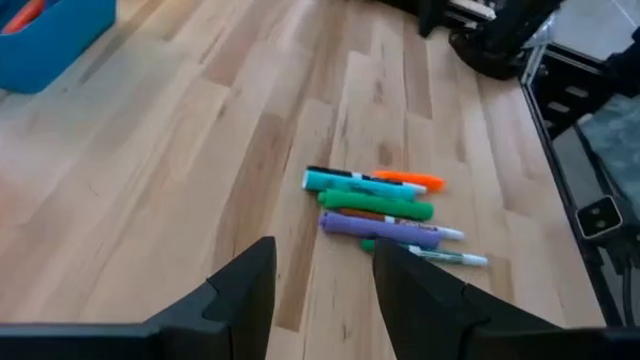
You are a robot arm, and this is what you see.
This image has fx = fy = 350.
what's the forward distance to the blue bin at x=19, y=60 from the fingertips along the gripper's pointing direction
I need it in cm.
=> ~22.2 cm
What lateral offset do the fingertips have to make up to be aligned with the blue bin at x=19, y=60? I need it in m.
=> left by 0.252 m
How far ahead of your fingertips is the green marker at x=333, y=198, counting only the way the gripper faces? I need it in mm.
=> ~220 mm
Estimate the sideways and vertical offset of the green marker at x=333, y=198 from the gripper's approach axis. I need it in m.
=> right by 0.023 m / down by 0.062 m
